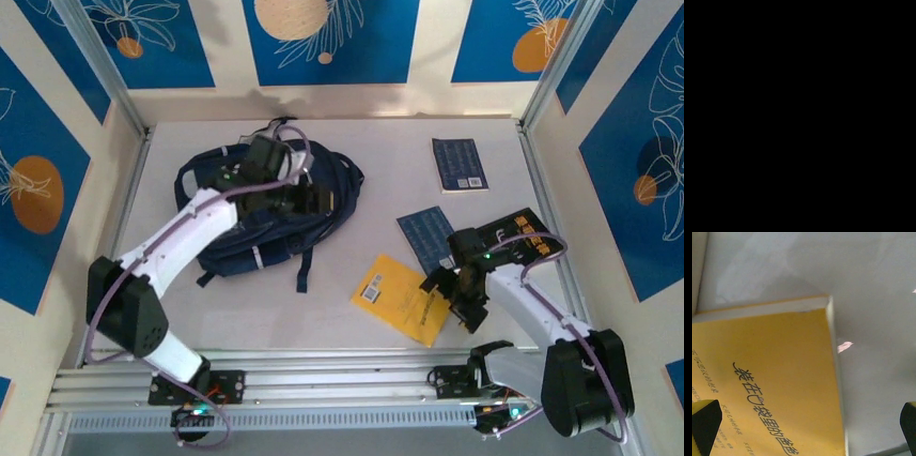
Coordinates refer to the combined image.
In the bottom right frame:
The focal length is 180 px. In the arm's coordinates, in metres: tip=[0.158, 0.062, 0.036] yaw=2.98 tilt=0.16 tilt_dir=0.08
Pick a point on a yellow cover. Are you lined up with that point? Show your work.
Yellow cover: at (753, 386)
Where the gripper would land: (813, 395)
Gap right in the picture: about -0.034 m
Gap up in the picture: about 0.003 m
Picture right, in the arm's axes = (cos(yaw), sin(yaw)) = (cos(2.98), sin(2.98)) = (-0.987, 0.161)
Picture up, in the arm's axes = (-sin(yaw), cos(yaw)) = (-0.161, -0.987)
Move = gap right * picture right + gap up * picture up = -0.034 * (-0.987, 0.161) + 0.003 * (-0.161, -0.987) = (0.033, -0.008) m
New position = tip + move = (0.158, 0.062) + (0.033, -0.008) = (0.191, 0.054) m
Distance to move = sqrt(0.033^2 + (-0.008)^2) = 0.034 m
Lined up (within 0.02 m)? 0.034 >= 0.02, so no
